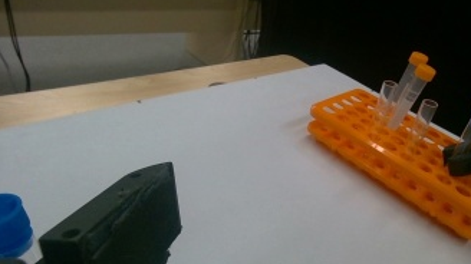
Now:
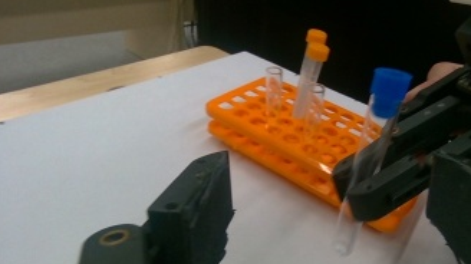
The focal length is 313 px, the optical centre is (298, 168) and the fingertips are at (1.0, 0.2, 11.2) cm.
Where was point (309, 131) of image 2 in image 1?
[403, 141]
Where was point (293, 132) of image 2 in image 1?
[391, 140]
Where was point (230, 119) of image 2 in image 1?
[332, 122]
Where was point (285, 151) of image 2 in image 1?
[383, 156]
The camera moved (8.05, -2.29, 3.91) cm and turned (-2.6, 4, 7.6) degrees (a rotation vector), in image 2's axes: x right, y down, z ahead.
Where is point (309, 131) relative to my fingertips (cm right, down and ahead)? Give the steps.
In image 1: (403, 141)
Lens distortion: small
Corrected for the turn = (403, 141) rotated by (2.6, -4, -7.6) degrees = (374, 115)
Shift in x = 374 - 309 = 65 px
Pixels from centre = 374 - 298 = 76 px
Depth = (focal length · move right - pixels from centre · move ahead) / shift = (313 · 8.05 - 76 · 3.91) / 65 = (2519.65 - 297.16) / 65 = 2222.49 / 65 = 34.2 cm
Right of the camera = (x - centre x) · depth / focal length = (309 - 298) · 34.2 / 313 = 1.2 cm
Down from the camera = (y - centre y) · depth / focal length = (131 - 168) · 34.2 / 313 = -4.0 cm
Offset = (right, down, depth) - fingertips = (1.2, -4.0, 34.2) - (1.0, 0.2, 11.2) = (0.2, -4.2, 23.0) cm
Between the fingers? no
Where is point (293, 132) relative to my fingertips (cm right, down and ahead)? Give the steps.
In image 1: (391, 140)
Lens distortion: small
Corrected for the turn = (391, 140) rotated by (2.6, -4, -7.6) degrees = (363, 116)
Shift in x = 363 - 293 = 70 px
Pixels from centre = 363 - 298 = 65 px
Depth = (focal length · move right - pixels from centre · move ahead) / shift = (313 · 8.05 - 65 · 3.91) / 70 = (2519.65 - 254.15) / 70 = 2265.5 / 70 = 32.4 cm
Right of the camera = (x - centre x) · depth / focal length = (293 - 298) · 32.4 / 313 = -0.5 cm
Down from the camera = (y - centre y) · depth / focal length = (132 - 168) · 32.4 / 313 = -3.7 cm
Offset = (right, down, depth) - fingertips = (-0.5, -3.7, 32.4) - (1.0, 0.2, 11.2) = (-1.5, -3.9, 21.2) cm
Between the fingers? no
